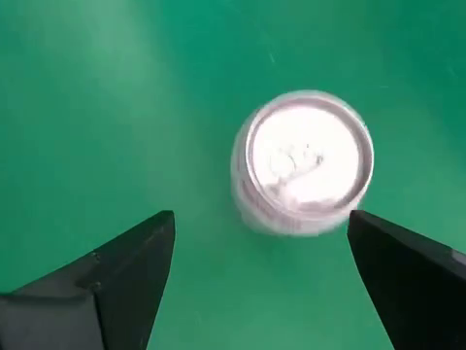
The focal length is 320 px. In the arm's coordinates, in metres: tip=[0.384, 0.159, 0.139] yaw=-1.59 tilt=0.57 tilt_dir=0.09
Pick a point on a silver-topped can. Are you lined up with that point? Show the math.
Silver-topped can: at (302, 152)
Where the gripper would land: (268, 229)
Offset right in the image ≈ 0.014 m
Offset up in the image ≈ 0.032 m
Image right, in the arm's axes = (cos(yaw), sin(yaw)) = (cos(-1.59), sin(-1.59)) = (-0.019, -1.000)
Image up, in the arm's axes = (-sin(yaw), cos(yaw)) = (1.000, -0.019)
Move = offset right × image right + offset up × image up = 0.014 × (-0.019, -1.000) + 0.032 × (1.000, -0.019) = (0.032, -0.015) m
Target = tip + move = (0.384, 0.159) + (0.032, -0.015) = (0.416, 0.144) m
Length of the move = √(0.032² + (-0.015)²) = 0.035 m
Lined up (within 0.02 m)? 0.035 ≥ 0.02, so no
